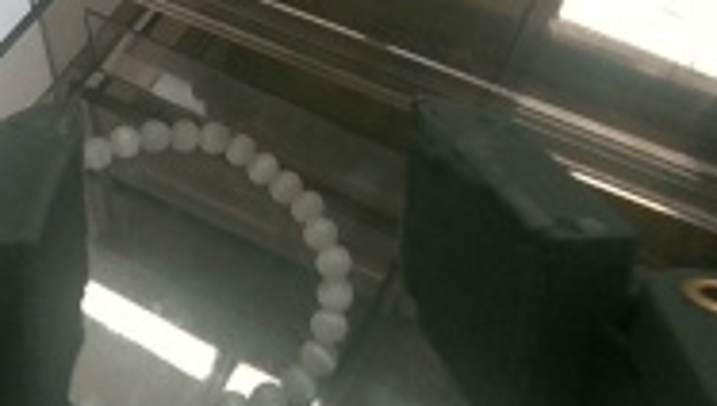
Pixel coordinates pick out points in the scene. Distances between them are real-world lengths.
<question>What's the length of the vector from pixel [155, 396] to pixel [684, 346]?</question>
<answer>They're about 15.6 cm apart.</answer>
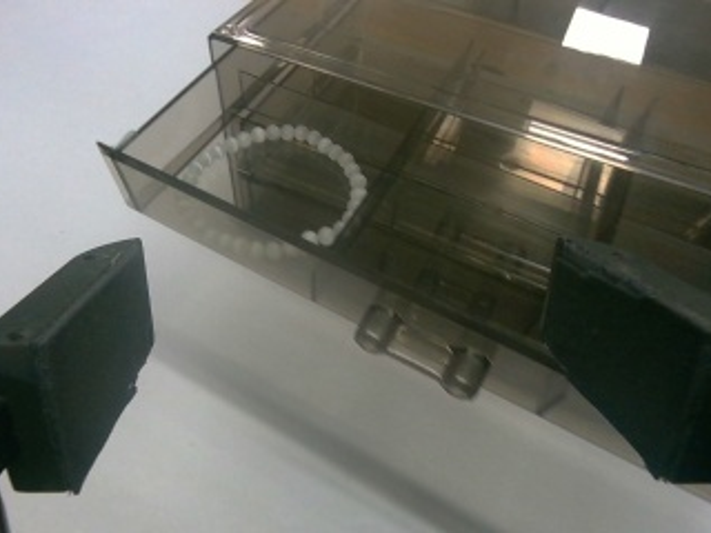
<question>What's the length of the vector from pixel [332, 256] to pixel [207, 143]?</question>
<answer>They're about 9.0 cm apart.</answer>
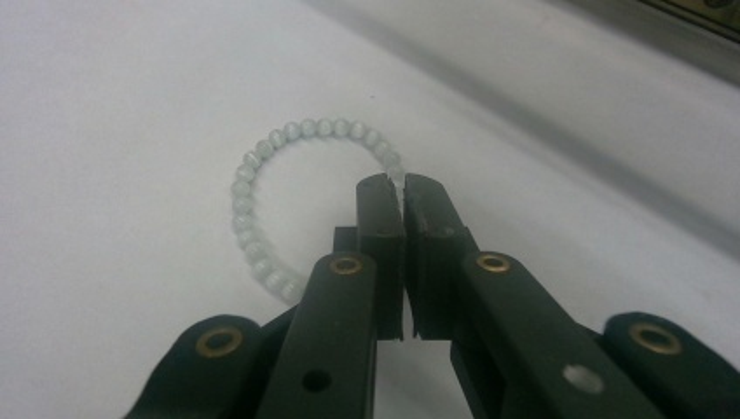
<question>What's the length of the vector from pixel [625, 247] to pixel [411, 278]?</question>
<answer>They're about 7.8 cm apart.</answer>
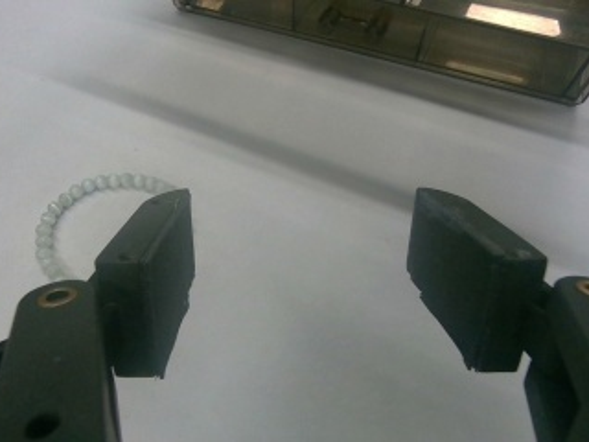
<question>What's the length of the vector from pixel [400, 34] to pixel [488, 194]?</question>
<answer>They're about 9.7 cm apart.</answer>
